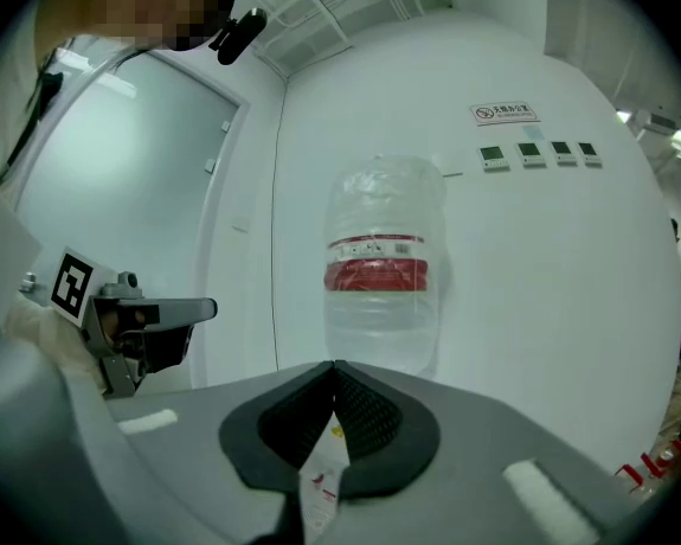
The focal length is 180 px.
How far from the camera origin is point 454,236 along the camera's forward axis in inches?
18.20

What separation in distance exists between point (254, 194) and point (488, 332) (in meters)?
1.274

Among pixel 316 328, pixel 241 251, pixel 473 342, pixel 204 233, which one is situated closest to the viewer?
pixel 473 342

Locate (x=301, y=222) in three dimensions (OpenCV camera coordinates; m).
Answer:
(-0.171, -0.222, 0.755)

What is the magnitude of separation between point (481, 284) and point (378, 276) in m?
0.334

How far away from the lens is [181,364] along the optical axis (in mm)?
611

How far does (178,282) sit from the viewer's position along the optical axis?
0.656 meters

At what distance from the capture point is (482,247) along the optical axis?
421mm

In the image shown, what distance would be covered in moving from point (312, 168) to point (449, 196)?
24.32 inches

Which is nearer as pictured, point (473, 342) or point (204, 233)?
point (473, 342)

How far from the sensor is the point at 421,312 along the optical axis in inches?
11.74

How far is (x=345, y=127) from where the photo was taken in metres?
0.721

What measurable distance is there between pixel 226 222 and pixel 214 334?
0.593 meters

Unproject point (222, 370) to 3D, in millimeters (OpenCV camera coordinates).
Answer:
(-598, 501, 740)

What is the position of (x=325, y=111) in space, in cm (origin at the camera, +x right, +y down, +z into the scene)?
(-8.2, -92.2, 81.5)

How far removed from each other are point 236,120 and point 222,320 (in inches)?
49.61

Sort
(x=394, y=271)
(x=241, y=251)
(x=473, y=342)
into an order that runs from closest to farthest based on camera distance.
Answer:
(x=394, y=271) → (x=473, y=342) → (x=241, y=251)

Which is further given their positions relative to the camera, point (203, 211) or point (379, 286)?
point (203, 211)

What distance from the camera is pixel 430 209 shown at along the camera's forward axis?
1.066ft

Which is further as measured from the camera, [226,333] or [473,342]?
[226,333]

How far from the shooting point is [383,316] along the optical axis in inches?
11.68

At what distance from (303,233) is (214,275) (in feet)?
1.670

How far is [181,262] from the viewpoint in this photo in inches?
26.55
